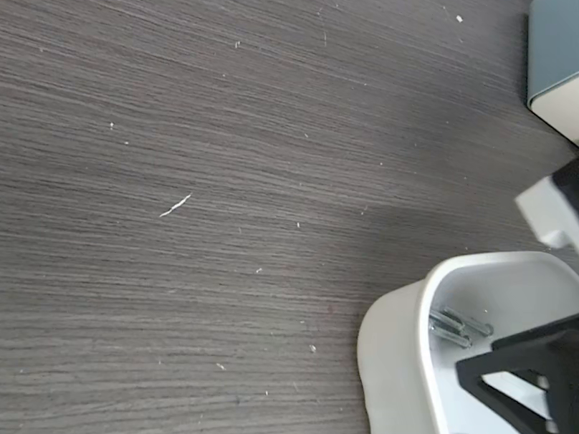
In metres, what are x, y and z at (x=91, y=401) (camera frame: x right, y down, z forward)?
(-0.094, 0.082, 0.217)

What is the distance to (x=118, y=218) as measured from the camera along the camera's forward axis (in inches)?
9.75

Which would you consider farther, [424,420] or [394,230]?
[394,230]

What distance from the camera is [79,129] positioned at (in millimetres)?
248

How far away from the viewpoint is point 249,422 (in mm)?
260

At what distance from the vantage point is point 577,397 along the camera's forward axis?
244 mm

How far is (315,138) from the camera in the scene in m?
0.344

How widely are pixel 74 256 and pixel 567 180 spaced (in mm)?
237

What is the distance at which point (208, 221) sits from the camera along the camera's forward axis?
279 millimetres

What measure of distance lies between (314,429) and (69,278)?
0.516ft

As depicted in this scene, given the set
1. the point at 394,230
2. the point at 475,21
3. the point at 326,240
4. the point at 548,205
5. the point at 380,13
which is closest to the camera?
the point at 548,205

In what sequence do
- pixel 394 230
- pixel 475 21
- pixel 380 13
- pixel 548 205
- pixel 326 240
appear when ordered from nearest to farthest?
pixel 548 205 → pixel 326 240 → pixel 394 230 → pixel 380 13 → pixel 475 21

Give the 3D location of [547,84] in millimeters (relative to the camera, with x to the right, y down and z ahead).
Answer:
(228, -115, 486)

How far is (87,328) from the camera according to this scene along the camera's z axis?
22.4 centimetres

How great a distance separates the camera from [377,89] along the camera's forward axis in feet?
1.302

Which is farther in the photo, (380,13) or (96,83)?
(380,13)

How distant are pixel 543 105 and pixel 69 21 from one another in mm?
428

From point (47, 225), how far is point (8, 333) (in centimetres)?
5.2

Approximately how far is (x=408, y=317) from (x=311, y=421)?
0.077m

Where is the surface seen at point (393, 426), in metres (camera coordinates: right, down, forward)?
(0.053, 0.107, 0.282)

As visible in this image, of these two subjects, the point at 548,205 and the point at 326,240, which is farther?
the point at 326,240

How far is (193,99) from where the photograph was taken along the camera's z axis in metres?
0.296

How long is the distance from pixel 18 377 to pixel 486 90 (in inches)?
17.46
